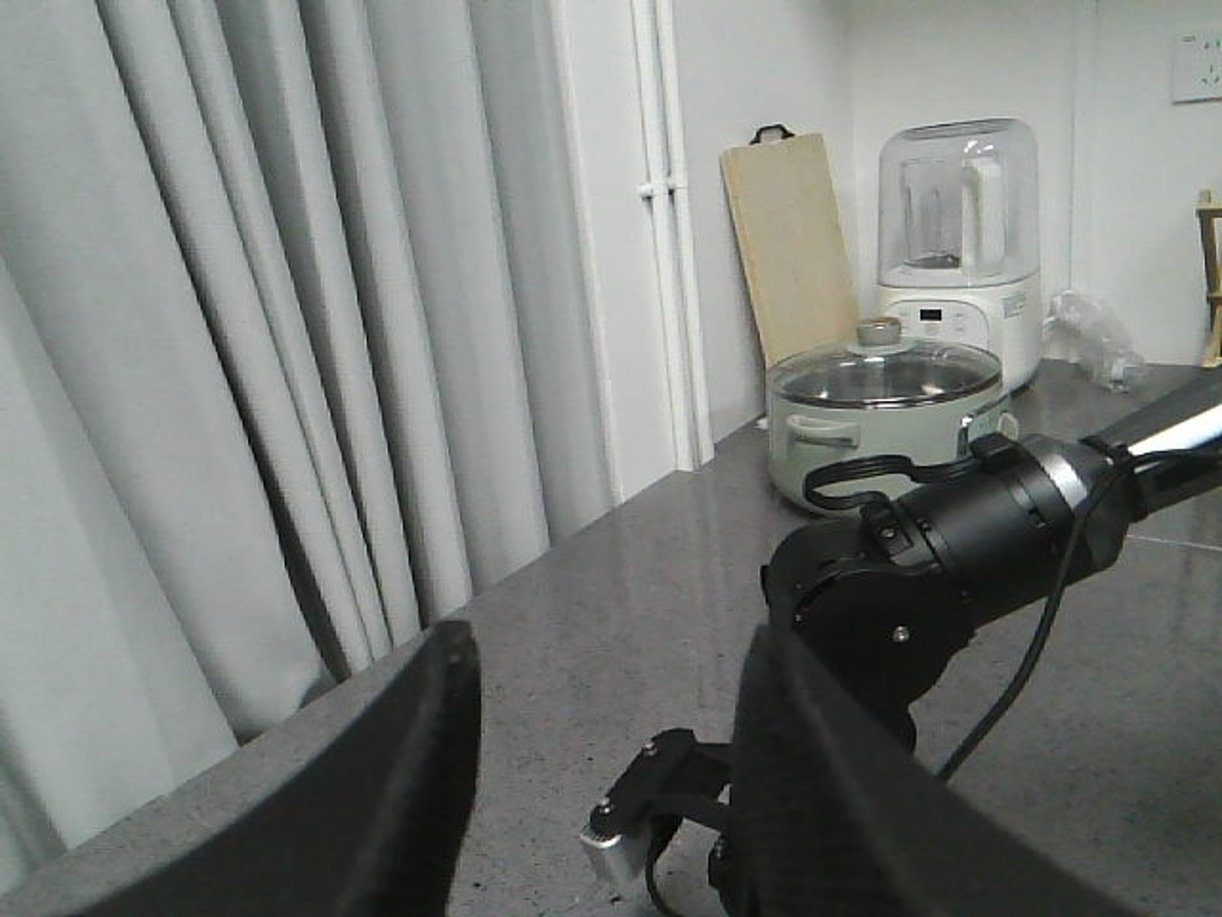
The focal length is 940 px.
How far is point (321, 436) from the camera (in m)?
0.77
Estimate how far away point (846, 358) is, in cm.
105.2
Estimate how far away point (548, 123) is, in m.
0.95
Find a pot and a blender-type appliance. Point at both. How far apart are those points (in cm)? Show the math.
Pot: at (884, 392), depth: about 98.3 cm
Blender-type appliance: at (957, 182), depth: about 127.6 cm
Difference across the image: about 34.3 cm
Depth difference = 127.6 - 98.3 = 29.3 cm
Total distance = sqrt(difference across the image^2 + depth difference^2) = sqrt(34.3^2 + 29.3^2) = 45.1 cm
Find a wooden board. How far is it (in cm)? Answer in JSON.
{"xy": [778, 180], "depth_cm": 127.1}
